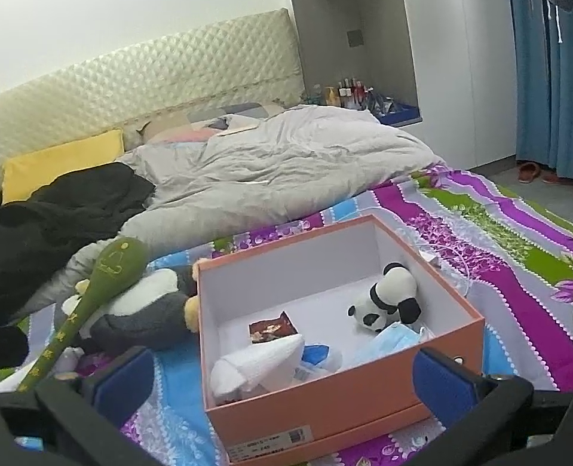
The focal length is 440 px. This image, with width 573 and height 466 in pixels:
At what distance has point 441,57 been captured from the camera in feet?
6.611

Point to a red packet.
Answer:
[273,329]

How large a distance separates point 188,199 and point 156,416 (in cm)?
60.4

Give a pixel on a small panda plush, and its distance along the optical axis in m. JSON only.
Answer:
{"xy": [387, 302], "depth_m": 0.616}

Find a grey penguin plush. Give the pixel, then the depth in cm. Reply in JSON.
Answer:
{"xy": [139, 310], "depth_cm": 66.7}

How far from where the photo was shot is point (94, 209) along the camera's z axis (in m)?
1.044

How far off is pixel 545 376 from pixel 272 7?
7.264 feet

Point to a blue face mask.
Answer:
(390, 343)

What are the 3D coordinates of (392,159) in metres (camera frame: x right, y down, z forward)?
(0.294, -0.204, 1.197)

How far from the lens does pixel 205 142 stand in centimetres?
150.5

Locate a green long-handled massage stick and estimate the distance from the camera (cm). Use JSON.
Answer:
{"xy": [91, 307], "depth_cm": 68.1}

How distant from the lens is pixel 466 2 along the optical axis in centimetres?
194.0

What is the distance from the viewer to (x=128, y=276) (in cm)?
70.5

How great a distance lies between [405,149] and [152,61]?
1.397 meters

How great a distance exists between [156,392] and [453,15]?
2157mm

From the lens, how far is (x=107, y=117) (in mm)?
2036

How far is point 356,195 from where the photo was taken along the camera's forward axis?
106.9 centimetres

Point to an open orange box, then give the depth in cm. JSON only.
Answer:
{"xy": [336, 391], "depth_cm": 42.2}

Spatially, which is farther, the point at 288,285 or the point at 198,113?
the point at 198,113

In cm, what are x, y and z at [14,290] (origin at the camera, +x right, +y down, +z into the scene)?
(-59.2, 12.1, 83.1)

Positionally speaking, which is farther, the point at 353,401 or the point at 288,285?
the point at 288,285

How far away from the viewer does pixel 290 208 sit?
1.012m
